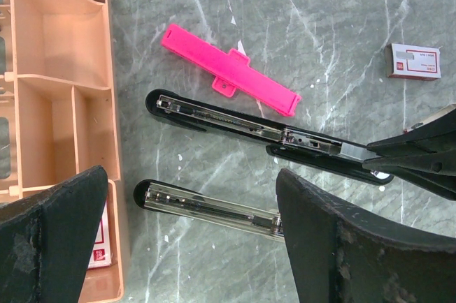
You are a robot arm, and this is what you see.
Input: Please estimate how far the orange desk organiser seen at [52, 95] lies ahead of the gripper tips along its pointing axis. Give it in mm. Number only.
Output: 112
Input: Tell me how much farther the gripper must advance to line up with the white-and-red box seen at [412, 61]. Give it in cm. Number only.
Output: 22.3
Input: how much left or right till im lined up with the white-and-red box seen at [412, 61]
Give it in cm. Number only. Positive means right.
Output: +25.9
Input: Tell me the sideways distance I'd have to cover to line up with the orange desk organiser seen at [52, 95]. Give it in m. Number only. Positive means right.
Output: -0.126
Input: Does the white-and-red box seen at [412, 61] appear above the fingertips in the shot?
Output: yes
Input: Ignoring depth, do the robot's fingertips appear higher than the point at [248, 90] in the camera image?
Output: no
